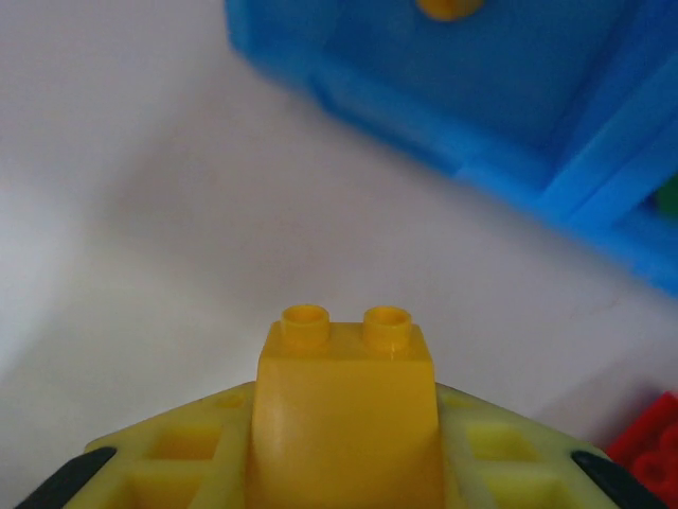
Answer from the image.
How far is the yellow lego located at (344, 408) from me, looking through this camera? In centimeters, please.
I'd estimate 7.1 centimeters.
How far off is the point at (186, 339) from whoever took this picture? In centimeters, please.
The camera is 23.7 centimeters from the point at (186, 339).
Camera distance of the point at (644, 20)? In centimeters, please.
14.4 centimeters.
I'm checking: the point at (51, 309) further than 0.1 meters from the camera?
Yes.
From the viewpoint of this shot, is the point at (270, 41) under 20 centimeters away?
Yes.
